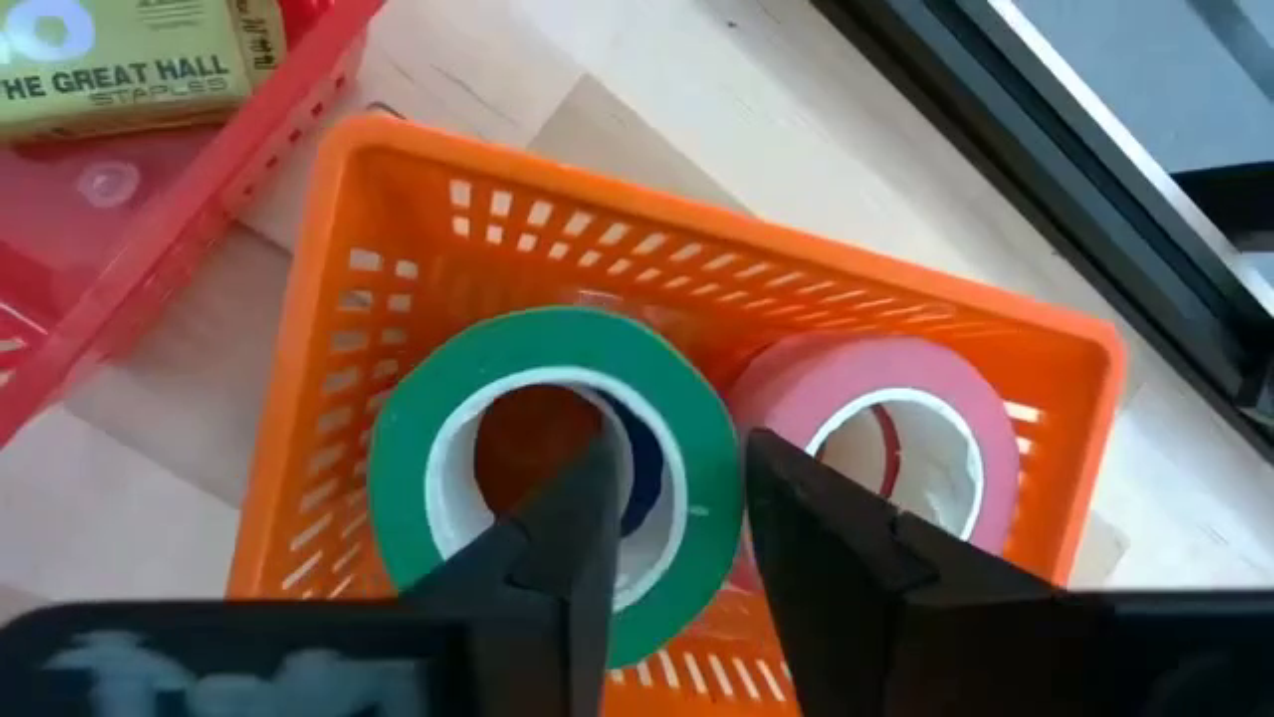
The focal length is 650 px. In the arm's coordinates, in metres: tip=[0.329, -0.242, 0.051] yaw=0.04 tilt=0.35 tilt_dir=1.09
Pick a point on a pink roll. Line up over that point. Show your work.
Pink roll: at (906, 417)
Spot straight below the gripper: (697, 469)
Error right in the image ~ 0.049 m
Error up in the image ~ 0.005 m
Image right, in the arm's axes = (cos(yaw), sin(yaw)) = (cos(0.04), sin(0.04)) = (0.999, 0.040)
Image up, in the arm's axes = (-sin(yaw), cos(yaw)) = (-0.040, 0.999)
Move = error right * image right + error up * image up = 0.049 * (0.999, 0.040) + 0.005 * (-0.040, 0.999) = (0.049, 0.007) m
Goal = tip + move = (0.329, -0.242) + (0.049, 0.007) = (0.378, -0.235) m
Distance to move = sqrt(0.049**2 + 0.007**2) = 0.049 m
Lined up before moving (within 0.02 m)? 0.049 >= 0.02, so no
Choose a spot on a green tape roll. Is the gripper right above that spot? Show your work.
Green tape roll: at (430, 459)
Spot straight below the gripper: (697, 469)
Error right in the image ~ -0.043 m
Error up in the image ~ 0.004 m
Image right, in the arm's axes = (cos(yaw), sin(yaw)) = (cos(0.04), sin(0.04)) = (0.999, 0.040)
Image up, in the arm's axes = (-sin(yaw), cos(yaw)) = (-0.040, 0.999)
Move = error right * image right + error up * image up = -0.043 * (0.999, 0.040) + 0.004 * (-0.040, 0.999) = (-0.043, 0.002) m
Goal = tip + move = (0.329, -0.242) + (-0.043, 0.002) = (0.286, -0.240) m
Distance to move = sqrt((-0.043)**2 + 0.002**2) = 0.043 m
Lined up (within 0.02 m)? 0.043 >= 0.02, so no
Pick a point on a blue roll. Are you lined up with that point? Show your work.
Blue roll: at (641, 475)
Spot straight below the gripper: (697, 469)
Error right in the image ~ -0.009 m
Error up in the image ~ -0.002 m
Image right, in the arm's axes = (cos(yaw), sin(yaw)) = (cos(0.04), sin(0.04)) = (0.999, 0.040)
Image up, in the arm's axes = (-sin(yaw), cos(yaw)) = (-0.040, 0.999)
Move = error right * image right + error up * image up = -0.009 * (0.999, 0.040) + (-0.002) * (-0.040, 0.999) = (-0.009, -0.002) m
Goal = tip + move = (0.329, -0.242) + (-0.009, -0.002) = (0.320, -0.244) m
Distance to move = sqrt((-0.009)**2 + (-0.002)**2) = 0.009 m
Lined up (within 0.02 m)? 0.009 < 0.02, so yes
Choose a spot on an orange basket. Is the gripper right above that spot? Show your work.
Orange basket: at (657, 220)
Spot straight below the gripper: (697, 469)
Error right in the image ~ -0.006 m
Error up in the image ~ 0.041 m
Image right, in the arm's axes = (cos(yaw), sin(yaw)) = (cos(0.04), sin(0.04)) = (0.999, 0.040)
Image up, in the arm's axes = (-sin(yaw), cos(yaw)) = (-0.040, 0.999)
Move = error right * image right + error up * image up = -0.006 * (0.999, 0.040) + 0.041 * (-0.040, 0.999) = (-0.008, 0.041) m
Goal = tip + move = (0.329, -0.242) + (-0.008, 0.041) = (0.321, -0.201) m
Distance to move = sqrt((-0.008)**2 + 0.041**2) = 0.042 m
Lined up (within 0.02 m)? 0.042 >= 0.02, so no
